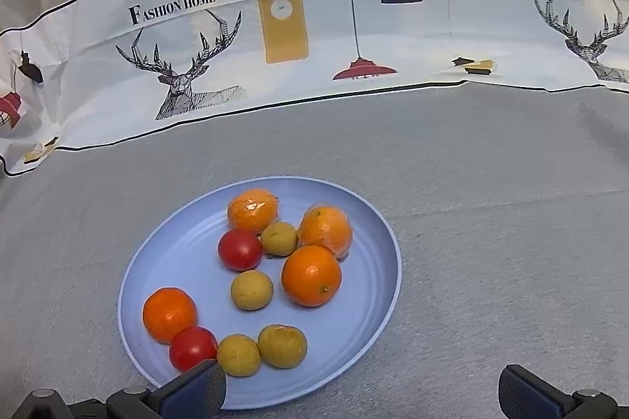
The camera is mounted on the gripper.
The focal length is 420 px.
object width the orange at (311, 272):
4 cm
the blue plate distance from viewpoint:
31 cm
